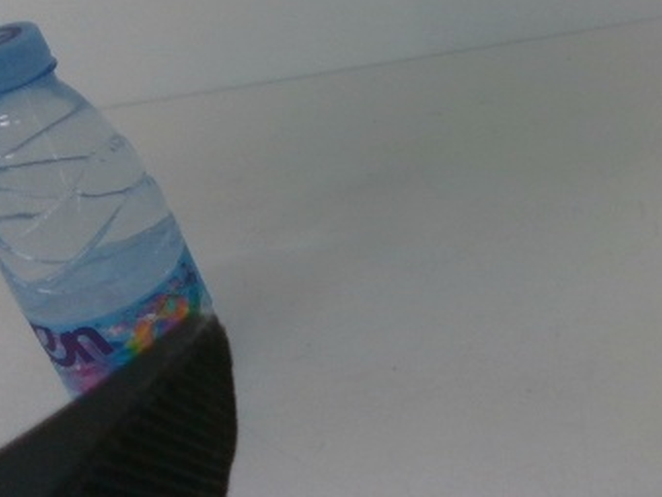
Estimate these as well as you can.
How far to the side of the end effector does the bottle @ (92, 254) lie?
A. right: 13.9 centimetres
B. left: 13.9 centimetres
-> B
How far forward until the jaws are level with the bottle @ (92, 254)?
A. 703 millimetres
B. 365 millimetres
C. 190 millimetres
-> C
